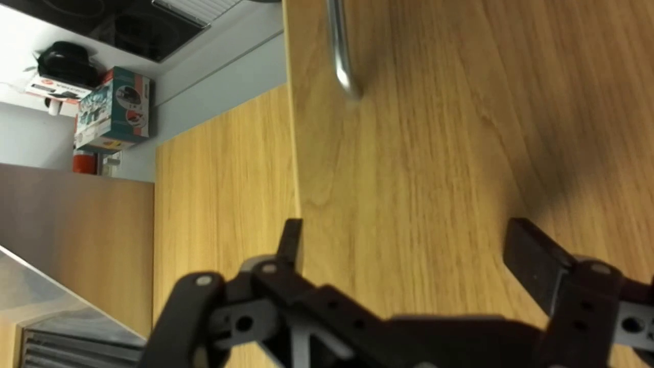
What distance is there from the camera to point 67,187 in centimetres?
55.2

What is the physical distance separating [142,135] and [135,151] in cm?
17.3

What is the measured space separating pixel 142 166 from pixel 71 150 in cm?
51.5

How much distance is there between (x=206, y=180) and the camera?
551mm

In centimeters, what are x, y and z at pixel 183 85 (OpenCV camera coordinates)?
(-51.3, -35.0, 132.3)

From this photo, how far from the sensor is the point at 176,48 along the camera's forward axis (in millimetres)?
1252

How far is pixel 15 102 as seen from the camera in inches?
61.50

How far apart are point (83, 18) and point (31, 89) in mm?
488

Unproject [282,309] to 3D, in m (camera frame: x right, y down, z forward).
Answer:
(-0.012, 0.033, 0.099)

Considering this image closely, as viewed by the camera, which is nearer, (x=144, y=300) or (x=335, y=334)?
(x=335, y=334)

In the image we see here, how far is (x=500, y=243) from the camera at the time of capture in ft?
0.559

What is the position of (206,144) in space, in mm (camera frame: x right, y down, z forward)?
(-182, -60, 562)

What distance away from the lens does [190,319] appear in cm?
9.2

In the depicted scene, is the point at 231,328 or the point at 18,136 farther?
the point at 18,136

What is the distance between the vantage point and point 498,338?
0.089 metres

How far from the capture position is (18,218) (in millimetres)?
502

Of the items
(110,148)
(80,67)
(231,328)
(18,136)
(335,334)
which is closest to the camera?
(335,334)

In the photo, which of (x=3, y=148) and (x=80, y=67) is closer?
(x=80, y=67)

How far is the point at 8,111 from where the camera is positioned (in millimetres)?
1559

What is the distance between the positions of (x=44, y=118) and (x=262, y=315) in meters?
2.001

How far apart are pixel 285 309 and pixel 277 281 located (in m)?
0.013

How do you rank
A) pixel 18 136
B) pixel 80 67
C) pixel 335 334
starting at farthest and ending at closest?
pixel 18 136 > pixel 80 67 > pixel 335 334

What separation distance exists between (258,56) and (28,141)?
1.206m
